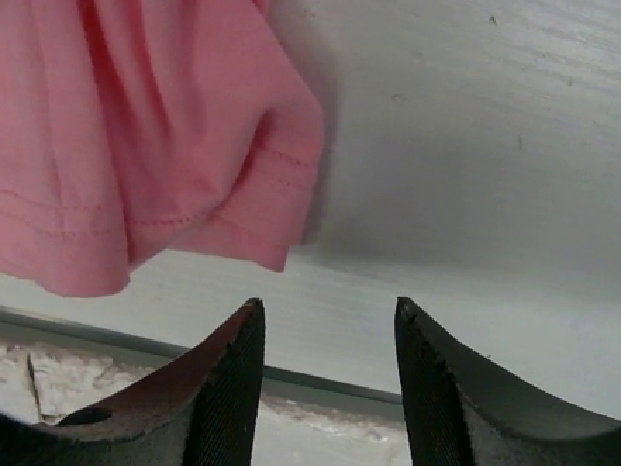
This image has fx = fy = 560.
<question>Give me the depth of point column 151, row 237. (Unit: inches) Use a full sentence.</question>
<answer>Looking through the camera, point column 151, row 237 is about 5.7 inches away.</answer>
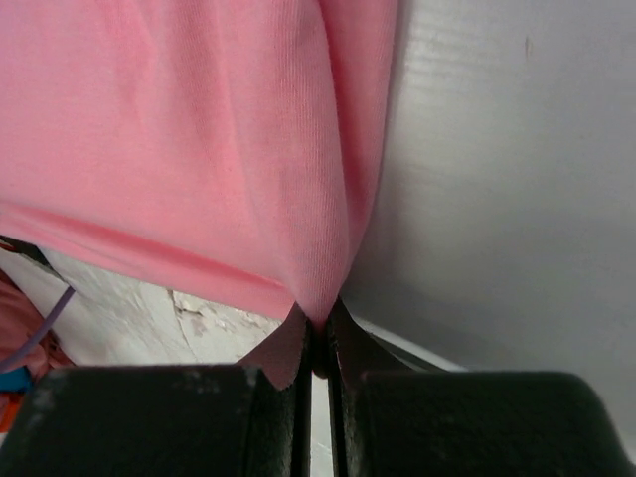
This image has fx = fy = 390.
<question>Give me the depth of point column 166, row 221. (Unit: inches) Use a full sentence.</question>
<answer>Looking through the camera, point column 166, row 221 is about 5.8 inches away.</answer>
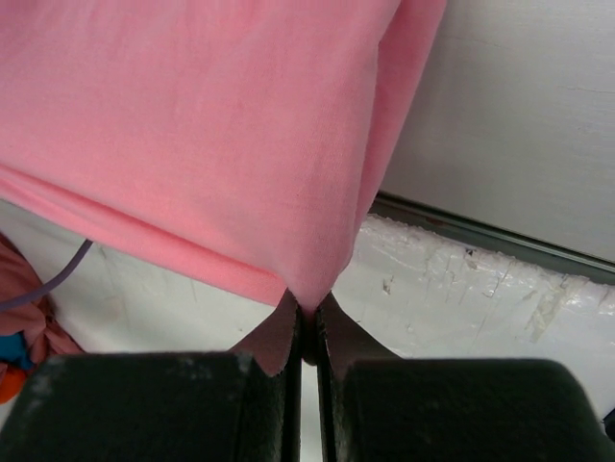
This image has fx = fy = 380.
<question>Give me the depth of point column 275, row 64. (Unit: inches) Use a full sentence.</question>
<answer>Looking through the camera, point column 275, row 64 is about 4.8 inches away.</answer>
